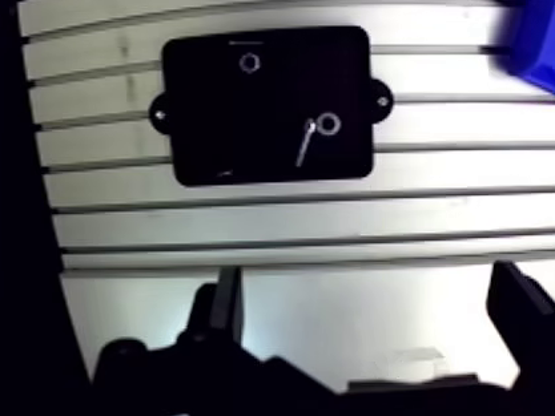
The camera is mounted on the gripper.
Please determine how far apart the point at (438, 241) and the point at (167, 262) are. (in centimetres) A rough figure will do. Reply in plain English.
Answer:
The straight-line distance between the point at (438, 241) and the point at (167, 262) is 30 cm.
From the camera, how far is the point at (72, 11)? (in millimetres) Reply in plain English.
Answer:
The distance from the camera to the point at (72, 11) is 478 mm.
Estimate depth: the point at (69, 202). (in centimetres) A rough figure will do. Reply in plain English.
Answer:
Seen from the camera, the point at (69, 202) lies at a depth of 55 cm.
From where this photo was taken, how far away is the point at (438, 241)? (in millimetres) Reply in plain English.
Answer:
In this image, the depth of the point at (438, 241) is roughly 539 mm.
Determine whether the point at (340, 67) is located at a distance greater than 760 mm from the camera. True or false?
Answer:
false
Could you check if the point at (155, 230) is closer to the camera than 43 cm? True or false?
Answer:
false
